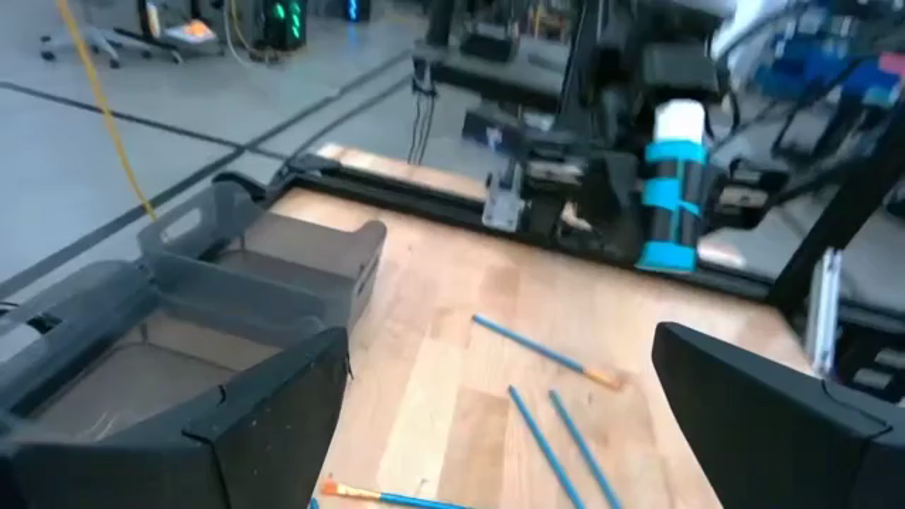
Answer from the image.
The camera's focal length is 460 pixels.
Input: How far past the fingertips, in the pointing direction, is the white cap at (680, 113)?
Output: Looking down the gripper's axis, the fingertips are behind the white cap at (680, 113) by 21.1 centimetres.
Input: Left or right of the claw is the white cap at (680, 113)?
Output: The white cap at (680, 113) lies to the gripper's right.
